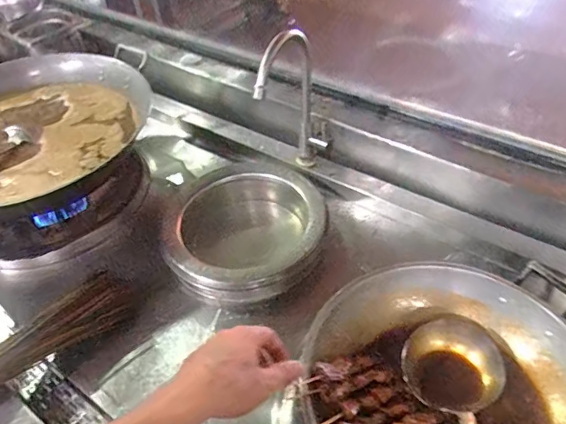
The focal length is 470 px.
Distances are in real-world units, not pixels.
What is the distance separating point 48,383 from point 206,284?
0.275m

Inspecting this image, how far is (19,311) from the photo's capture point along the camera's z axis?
0.852m

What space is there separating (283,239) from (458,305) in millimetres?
333

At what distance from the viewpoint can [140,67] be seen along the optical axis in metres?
1.011

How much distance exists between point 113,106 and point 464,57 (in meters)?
0.945

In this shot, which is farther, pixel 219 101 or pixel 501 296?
pixel 219 101

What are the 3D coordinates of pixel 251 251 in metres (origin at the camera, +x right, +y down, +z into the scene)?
(-0.058, 0.074, 0.883)

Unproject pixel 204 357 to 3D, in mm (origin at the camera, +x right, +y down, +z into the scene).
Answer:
(-74, 138, 449)

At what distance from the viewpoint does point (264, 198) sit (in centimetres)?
92.3

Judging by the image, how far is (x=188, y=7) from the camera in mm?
2585

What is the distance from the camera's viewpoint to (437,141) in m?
0.878

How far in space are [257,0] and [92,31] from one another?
1437 mm

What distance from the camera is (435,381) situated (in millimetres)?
611

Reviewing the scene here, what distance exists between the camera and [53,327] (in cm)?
69.9

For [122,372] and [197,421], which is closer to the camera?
[197,421]

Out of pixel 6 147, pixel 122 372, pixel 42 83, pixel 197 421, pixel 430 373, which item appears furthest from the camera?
pixel 42 83

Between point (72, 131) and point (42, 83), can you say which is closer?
point (72, 131)

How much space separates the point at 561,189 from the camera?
0.781 meters

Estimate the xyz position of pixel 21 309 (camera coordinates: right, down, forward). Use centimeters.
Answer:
(-47.0, 17.6, 85.0)

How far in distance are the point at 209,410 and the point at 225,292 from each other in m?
0.362

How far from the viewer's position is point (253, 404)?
440 mm

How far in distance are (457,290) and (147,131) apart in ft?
2.540

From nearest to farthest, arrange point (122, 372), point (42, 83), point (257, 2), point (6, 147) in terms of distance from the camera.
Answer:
point (122, 372)
point (6, 147)
point (42, 83)
point (257, 2)
